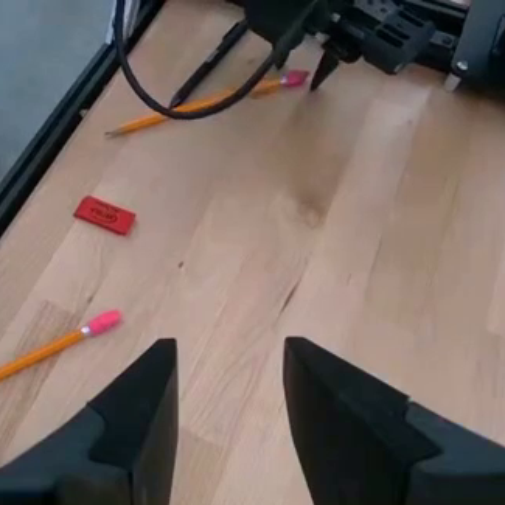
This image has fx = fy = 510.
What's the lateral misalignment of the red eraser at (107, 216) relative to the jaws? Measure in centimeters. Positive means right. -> -7.8
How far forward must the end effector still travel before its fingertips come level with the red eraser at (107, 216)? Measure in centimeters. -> 31.3
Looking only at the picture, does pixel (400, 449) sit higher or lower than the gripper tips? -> lower
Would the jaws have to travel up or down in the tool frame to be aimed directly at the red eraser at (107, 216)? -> down
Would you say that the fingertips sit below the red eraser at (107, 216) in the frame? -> yes
